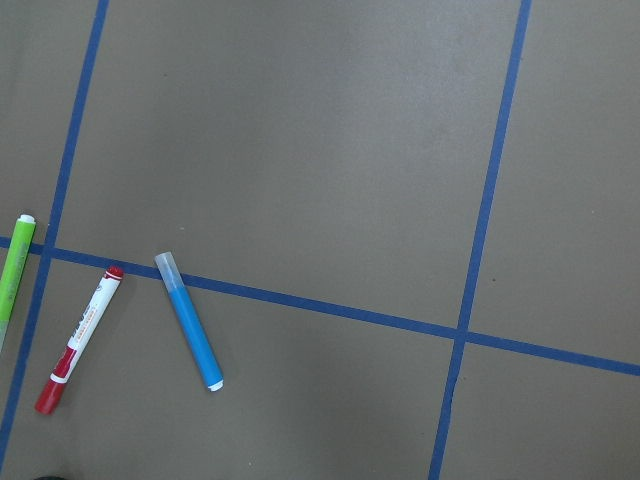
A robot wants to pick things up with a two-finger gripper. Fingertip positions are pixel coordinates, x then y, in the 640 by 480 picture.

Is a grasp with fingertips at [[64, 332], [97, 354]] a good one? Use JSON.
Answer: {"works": true}

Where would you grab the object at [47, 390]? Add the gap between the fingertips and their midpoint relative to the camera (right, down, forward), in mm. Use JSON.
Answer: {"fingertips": [[66, 329], [100, 347]], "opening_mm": 36, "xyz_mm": [-219, 92, 426]}

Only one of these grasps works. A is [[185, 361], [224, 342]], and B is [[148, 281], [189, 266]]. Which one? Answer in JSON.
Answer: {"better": "A", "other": "off_balance"}

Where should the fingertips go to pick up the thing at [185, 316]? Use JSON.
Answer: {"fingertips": [[172, 327], [209, 311]]}

